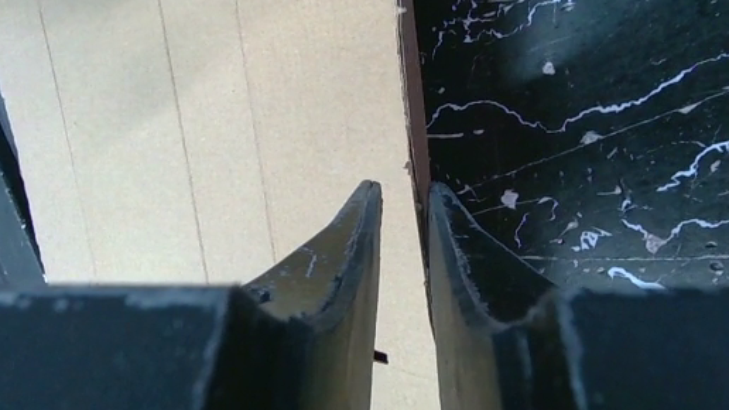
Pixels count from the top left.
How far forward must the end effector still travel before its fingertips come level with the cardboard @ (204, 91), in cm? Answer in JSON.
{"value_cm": 9.3}

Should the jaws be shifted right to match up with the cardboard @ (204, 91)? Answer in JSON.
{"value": false}

